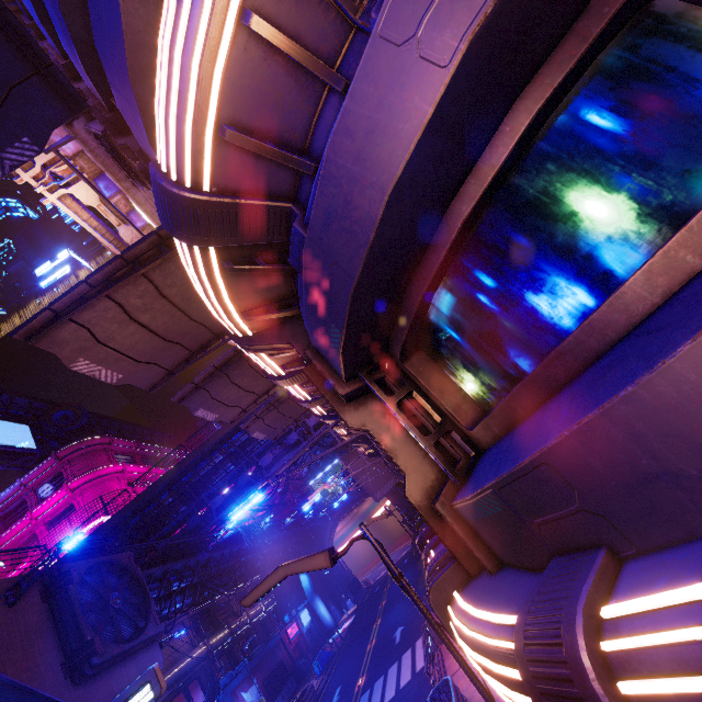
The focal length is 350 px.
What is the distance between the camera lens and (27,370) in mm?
68562

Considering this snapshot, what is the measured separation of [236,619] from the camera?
45.1m

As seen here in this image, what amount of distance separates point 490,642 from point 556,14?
379 centimetres

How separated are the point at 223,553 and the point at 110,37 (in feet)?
104

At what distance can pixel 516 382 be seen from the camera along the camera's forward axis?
286 centimetres

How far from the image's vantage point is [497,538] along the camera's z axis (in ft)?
9.33

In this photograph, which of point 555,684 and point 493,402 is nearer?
point 555,684

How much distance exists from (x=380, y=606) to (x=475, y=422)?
44.0m

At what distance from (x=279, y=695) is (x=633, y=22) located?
45.4 meters

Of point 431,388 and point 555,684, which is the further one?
point 431,388

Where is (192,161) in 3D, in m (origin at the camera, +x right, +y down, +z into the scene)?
(-1.37, -1.64, 3.03)

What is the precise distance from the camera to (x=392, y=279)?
9.42ft

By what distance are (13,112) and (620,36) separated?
32.7 feet

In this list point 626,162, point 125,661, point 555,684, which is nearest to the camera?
point 555,684

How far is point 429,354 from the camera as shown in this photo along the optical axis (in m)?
3.75

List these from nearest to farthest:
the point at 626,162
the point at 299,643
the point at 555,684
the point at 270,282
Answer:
the point at 555,684 < the point at 626,162 < the point at 270,282 < the point at 299,643

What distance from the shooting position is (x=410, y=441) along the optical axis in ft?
13.6

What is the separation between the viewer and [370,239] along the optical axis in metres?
2.47

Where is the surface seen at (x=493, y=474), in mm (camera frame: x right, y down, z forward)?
(1043, 906, 2576)

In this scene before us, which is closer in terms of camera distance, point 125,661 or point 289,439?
point 125,661

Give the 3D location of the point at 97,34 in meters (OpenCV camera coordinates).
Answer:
(-3.59, -4.48, 4.96)

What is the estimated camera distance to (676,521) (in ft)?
5.40

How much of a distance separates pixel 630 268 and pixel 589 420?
3.30 ft
